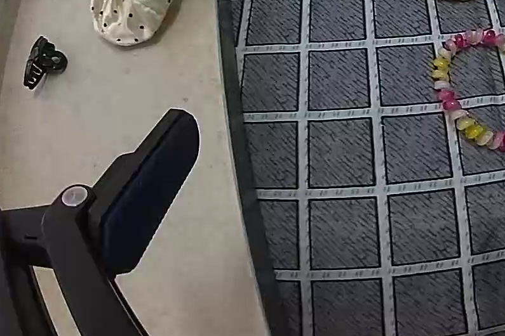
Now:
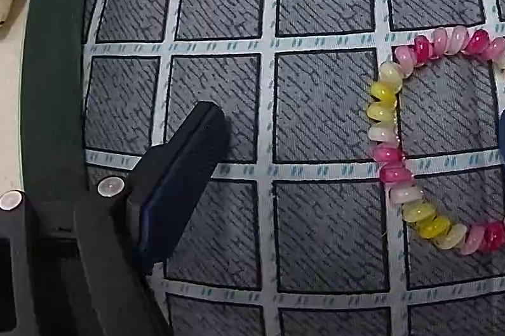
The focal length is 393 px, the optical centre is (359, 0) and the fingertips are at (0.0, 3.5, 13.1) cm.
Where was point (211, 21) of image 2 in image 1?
[332, 31]
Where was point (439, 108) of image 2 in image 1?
[471, 73]
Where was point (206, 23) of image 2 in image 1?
[329, 31]
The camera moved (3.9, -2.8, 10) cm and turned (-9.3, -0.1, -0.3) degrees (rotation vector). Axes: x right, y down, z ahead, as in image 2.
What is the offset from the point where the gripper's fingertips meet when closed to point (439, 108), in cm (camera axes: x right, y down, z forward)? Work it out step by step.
Same point in image 1: (471, 73)
Lens distortion: small
With the camera's turn undone = (471, 73) rotated by (9.3, 0.1, 0.3) degrees = (470, 9)
Parallax in y = 9 - 108 = -99 px
Pixels from centre = 9 - 0 = 9 px
Depth = (focal length * move down - pixels from centre * move ahead) / parallax = (393 * (-2.8) - 9 * 10) / (-99) = (-1100.4 - 90) / (-99) = -1190.4 / (-99) = 12.0 cm
Right of the camera ~ 2.5 cm
Down from the camera ~ 3.5 cm
From the fingertips = (right, down, depth) - fingertips = (2.5, 3.5, 12.0) - (0.0, 3.5, 13.1) = (2.5, 0.0, -1.1) cm
Between the fingers? maybe
